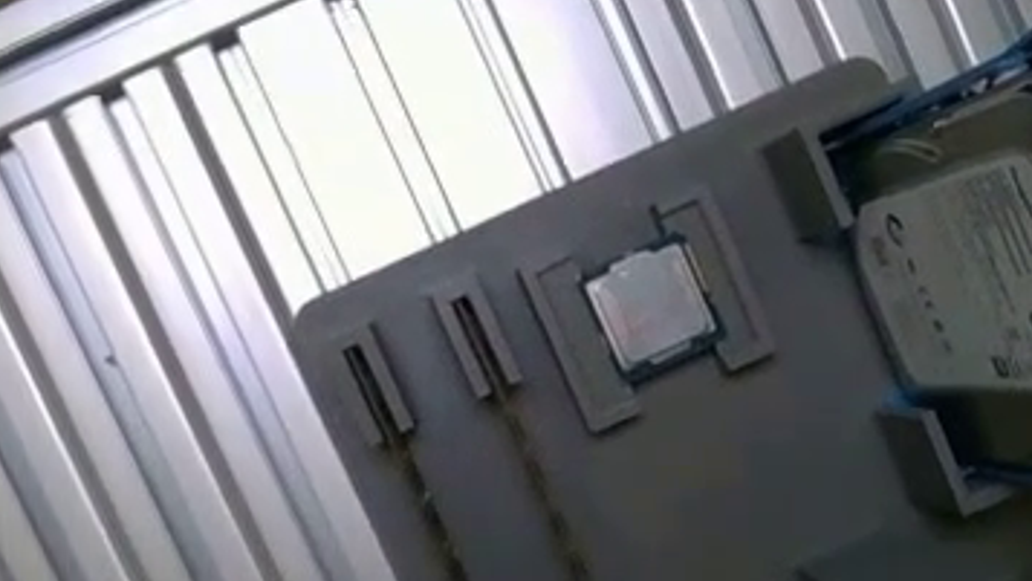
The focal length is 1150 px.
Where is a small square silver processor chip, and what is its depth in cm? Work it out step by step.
Pixel: (648, 302)
Endpoints: (630, 254), (671, 359)
Span in pixels = sqrt((671 - 630)**2 + (359 - 254)**2) = 113 px
Physical span ~ 3.5 cm
Depth = focal length * physical span / span in pixels = 1150 * 3.5 / 113 = 35.6 cm
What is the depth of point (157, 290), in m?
0.369
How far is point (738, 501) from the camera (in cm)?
36.9
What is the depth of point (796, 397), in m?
0.368
